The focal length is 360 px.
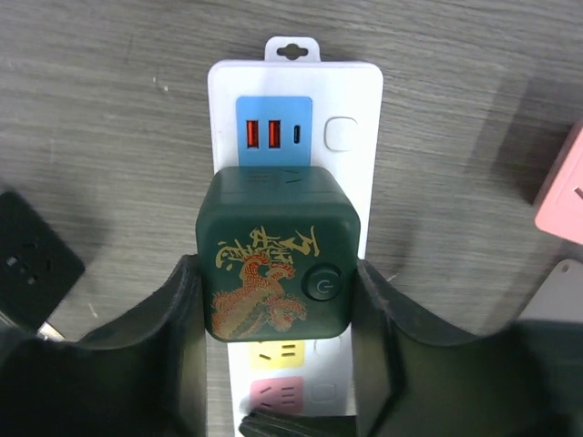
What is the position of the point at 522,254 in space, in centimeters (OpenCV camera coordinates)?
(15.9, 2.3, 24.5)

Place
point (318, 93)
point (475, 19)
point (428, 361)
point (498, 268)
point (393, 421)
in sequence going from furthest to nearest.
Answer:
point (498, 268)
point (475, 19)
point (318, 93)
point (393, 421)
point (428, 361)

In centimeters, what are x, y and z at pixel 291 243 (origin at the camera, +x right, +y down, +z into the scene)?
(0.0, 0.8, 11.9)

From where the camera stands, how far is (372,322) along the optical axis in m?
0.10

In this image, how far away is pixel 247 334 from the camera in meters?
0.13

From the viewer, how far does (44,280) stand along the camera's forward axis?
178 millimetres

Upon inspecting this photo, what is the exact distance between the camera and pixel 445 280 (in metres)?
0.25

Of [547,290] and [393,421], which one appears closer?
[393,421]

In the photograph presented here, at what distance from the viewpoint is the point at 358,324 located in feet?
0.41

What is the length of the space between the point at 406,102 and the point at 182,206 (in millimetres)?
137

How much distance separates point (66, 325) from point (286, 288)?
0.18 m

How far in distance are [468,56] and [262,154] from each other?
0.12 metres

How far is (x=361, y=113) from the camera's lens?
0.16m

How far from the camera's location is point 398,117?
0.20 meters

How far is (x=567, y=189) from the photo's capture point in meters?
0.17

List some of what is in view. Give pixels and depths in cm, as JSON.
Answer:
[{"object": "dark green plug", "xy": [275, 256], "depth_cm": 12.0}, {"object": "white power strip", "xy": [296, 119], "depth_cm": 16.0}]

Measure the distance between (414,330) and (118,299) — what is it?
7.86 inches
